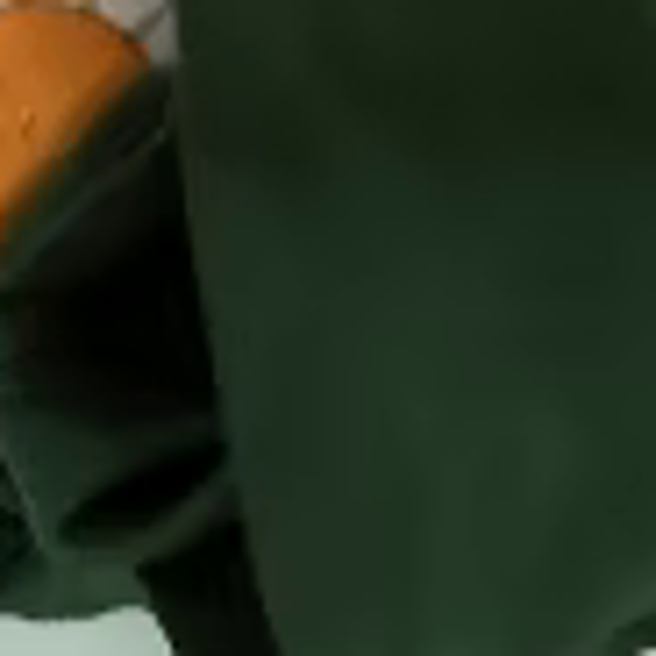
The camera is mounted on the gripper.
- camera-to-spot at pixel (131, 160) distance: 9 inches
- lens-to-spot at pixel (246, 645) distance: 10 inches
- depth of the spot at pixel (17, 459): 9 inches
